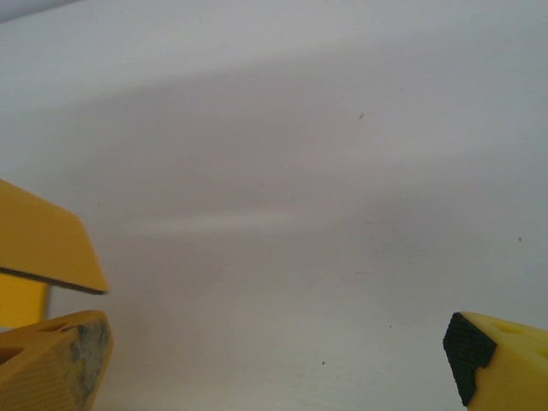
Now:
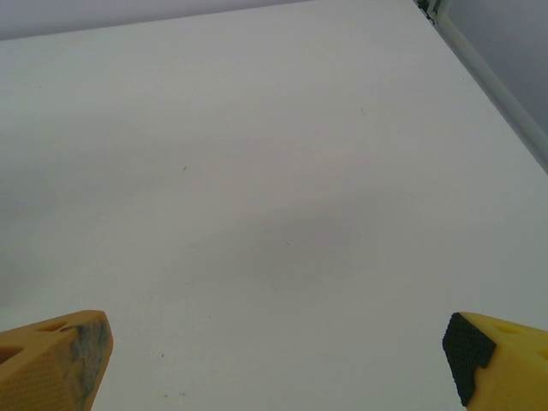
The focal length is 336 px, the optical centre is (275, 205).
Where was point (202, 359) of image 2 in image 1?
[379, 382]
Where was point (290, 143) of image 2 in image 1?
[531, 83]
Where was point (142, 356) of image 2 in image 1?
[300, 356]
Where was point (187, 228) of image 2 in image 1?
[366, 196]
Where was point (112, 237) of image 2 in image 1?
[271, 197]
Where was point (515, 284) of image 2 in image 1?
out of view
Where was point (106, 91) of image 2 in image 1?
[270, 20]
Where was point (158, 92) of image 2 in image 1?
[332, 17]
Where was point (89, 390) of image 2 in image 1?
on the gripper
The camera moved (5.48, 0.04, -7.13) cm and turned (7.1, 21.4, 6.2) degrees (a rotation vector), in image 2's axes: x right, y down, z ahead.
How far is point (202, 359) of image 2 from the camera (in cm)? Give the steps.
Same point in image 1: (379, 382)
Lens distortion: small
Corrected for the turn = (379, 382) rotated by (-7.1, -21.4, -6.2) degrees = (274, 421)
Disparity in x = 274 - 202 = 72 px
Pixels from centre = 274 - 275 = -1 px
Depth = (focal length * move right - pixels from centre * move ahead) / disparity = (336 * 5.48 - (-1) * (-7.13)) / 72 = (1841.28 - 7.13) / 72 = 1834.15 / 72 = 25.5 cm
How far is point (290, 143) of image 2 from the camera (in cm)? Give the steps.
Same point in image 1: (531, 83)
Lens distortion: small
Corrected for the turn = (531, 83) rotated by (-7.1, -21.4, -6.2) degrees = (357, 129)
Disparity in x = 357 - 290 = 67 px
Pixels from centre = 357 - 275 = 82 px
Depth = (focal length * move right - pixels from centre * move ahead) / disparity = (336 * 5.48 - 82 * (-7.13)) / 67 = (1841.28 - (-584.66)) / 67 = 2425.94 / 67 = 36.2 cm
